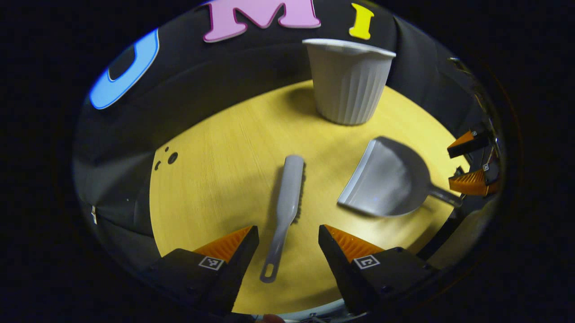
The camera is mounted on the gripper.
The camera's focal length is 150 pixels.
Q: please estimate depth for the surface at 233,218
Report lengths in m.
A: 0.240 m.
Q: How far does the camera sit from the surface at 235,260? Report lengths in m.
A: 0.070 m.
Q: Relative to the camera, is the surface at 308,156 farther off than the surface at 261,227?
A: Yes.
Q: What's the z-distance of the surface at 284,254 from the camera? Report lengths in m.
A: 0.197 m.
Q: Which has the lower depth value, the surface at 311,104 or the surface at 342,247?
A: The surface at 342,247.
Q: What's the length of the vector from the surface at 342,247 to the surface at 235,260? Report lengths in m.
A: 0.077 m.
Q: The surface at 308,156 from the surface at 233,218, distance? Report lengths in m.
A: 0.201 m.
